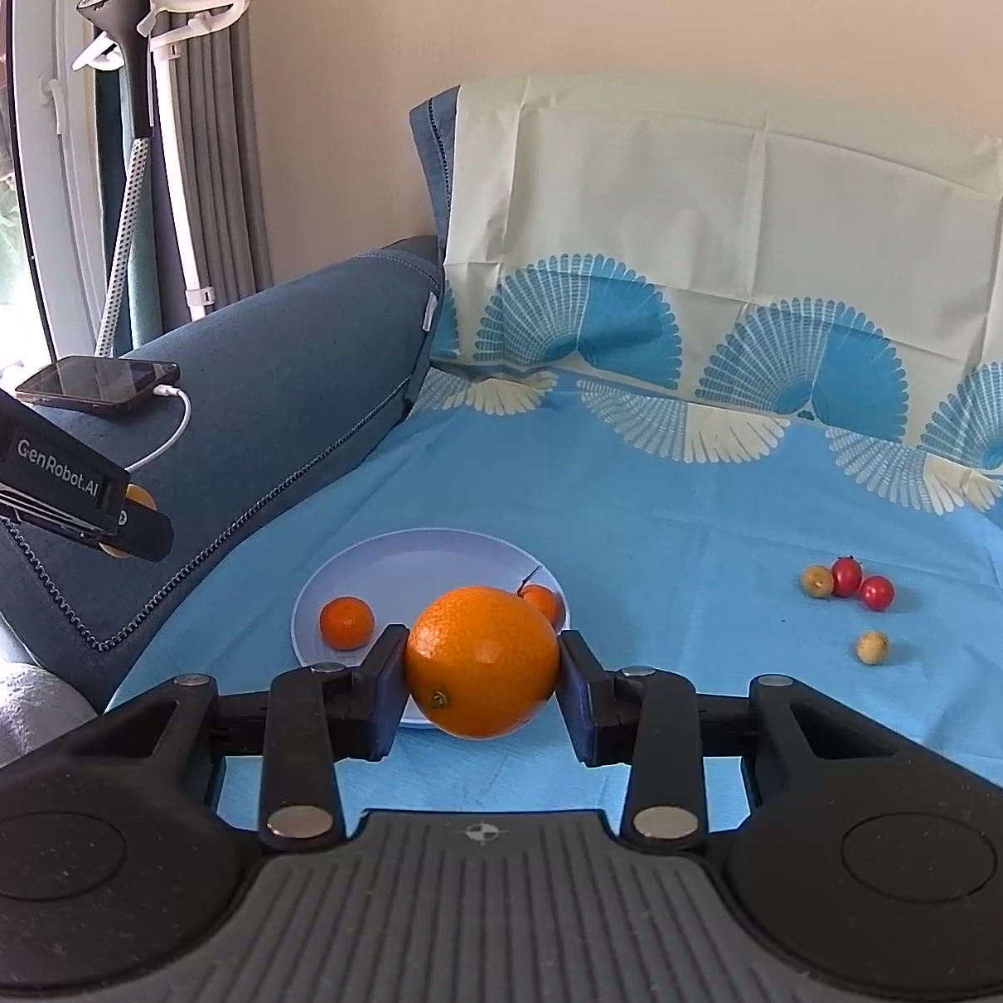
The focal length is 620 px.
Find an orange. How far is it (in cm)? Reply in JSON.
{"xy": [484, 653], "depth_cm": 12.1}
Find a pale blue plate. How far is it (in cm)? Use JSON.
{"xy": [397, 575], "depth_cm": 49.4}
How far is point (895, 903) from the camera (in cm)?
3.8
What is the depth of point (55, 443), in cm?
12.7
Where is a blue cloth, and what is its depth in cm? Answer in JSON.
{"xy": [668, 556], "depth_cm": 52.9}
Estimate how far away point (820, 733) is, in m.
0.077
